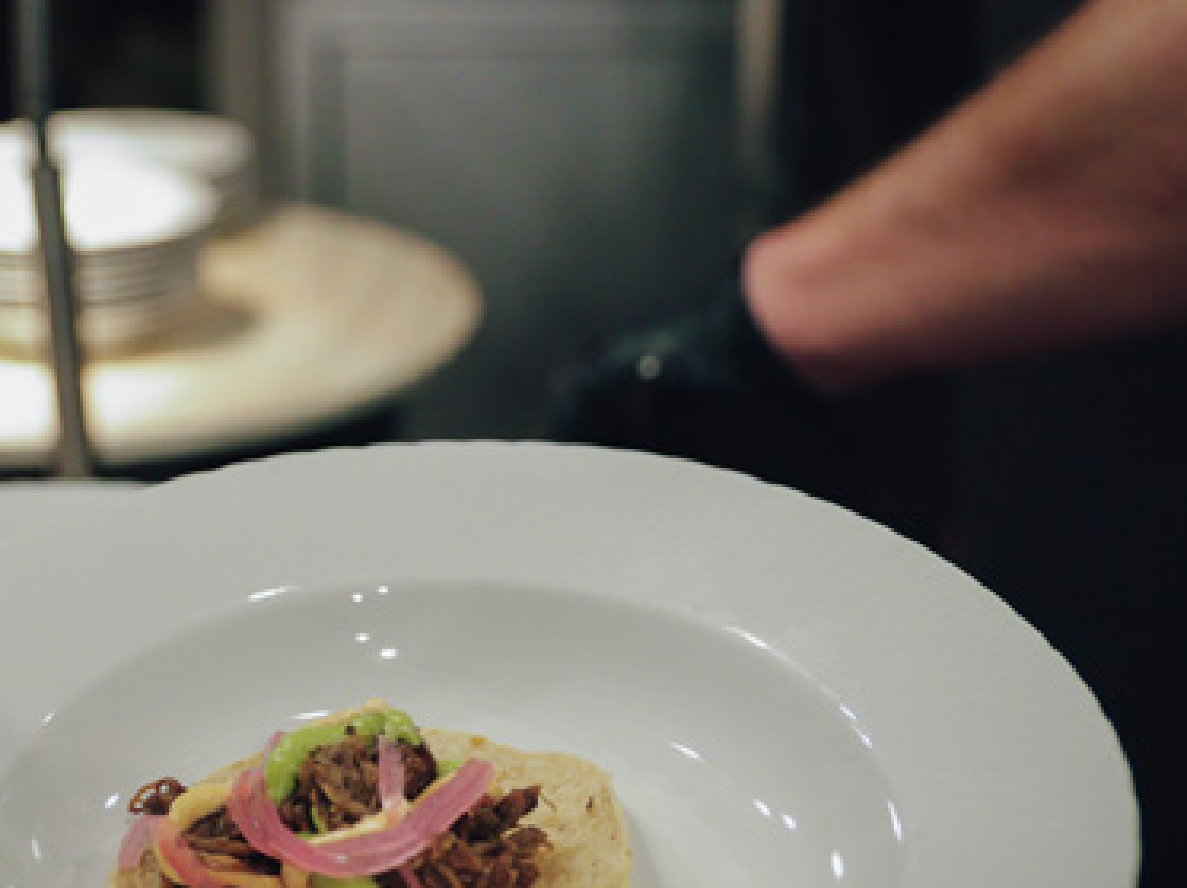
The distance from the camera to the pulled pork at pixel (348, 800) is 496 mm.
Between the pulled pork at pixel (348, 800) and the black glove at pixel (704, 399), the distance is 314 mm.
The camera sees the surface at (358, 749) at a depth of 502 mm.
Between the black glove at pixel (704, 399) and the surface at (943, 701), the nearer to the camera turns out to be the surface at (943, 701).
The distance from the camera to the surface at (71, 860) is 502 mm.
